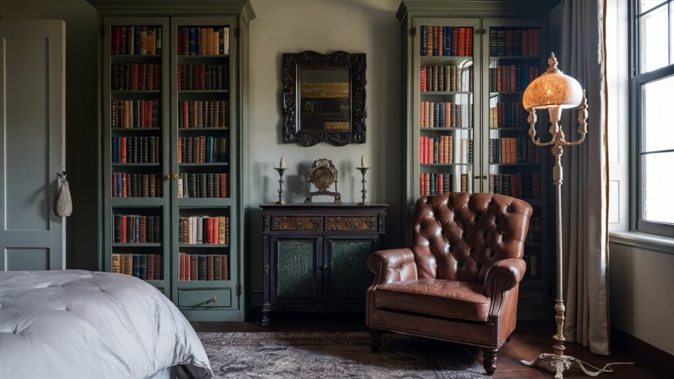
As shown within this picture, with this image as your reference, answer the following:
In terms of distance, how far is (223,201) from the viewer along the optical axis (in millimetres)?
3443

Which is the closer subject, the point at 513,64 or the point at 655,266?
the point at 655,266

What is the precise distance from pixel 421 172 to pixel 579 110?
1.40m

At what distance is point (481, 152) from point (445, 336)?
1573 mm

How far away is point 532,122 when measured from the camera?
240 cm

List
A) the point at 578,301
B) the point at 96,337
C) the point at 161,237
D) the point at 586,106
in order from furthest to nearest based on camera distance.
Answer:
the point at 161,237, the point at 578,301, the point at 586,106, the point at 96,337

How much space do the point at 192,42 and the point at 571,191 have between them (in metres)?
3.06

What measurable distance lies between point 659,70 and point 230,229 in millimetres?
3143

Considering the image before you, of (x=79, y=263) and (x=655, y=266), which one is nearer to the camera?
(x=655, y=266)

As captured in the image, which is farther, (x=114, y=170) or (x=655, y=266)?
(x=114, y=170)

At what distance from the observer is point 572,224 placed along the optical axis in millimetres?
2994

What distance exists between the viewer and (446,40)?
3475 millimetres

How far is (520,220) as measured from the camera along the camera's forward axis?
291 centimetres

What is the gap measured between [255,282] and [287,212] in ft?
2.77

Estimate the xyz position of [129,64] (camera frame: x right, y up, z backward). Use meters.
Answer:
(-1.67, 1.01, -3.49)

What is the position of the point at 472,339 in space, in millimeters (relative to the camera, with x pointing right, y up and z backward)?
(769, -851, -2453)

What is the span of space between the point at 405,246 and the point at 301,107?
4.89 feet

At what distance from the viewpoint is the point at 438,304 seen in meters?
2.53

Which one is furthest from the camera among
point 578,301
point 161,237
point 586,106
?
point 161,237

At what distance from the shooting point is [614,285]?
9.48ft

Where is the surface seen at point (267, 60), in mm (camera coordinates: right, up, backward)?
(-610, 1131, -3811)

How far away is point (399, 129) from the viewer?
3814mm

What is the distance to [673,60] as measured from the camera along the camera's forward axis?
8.65ft
